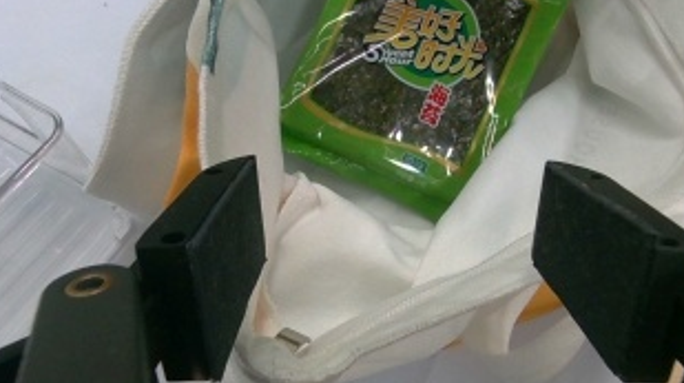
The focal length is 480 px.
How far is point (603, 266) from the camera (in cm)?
8.7
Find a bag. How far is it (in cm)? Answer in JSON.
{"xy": [631, 98], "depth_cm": 22.8}
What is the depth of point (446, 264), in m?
0.188
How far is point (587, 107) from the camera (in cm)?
24.7
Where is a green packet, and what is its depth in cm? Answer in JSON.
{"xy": [403, 89], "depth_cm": 23.1}
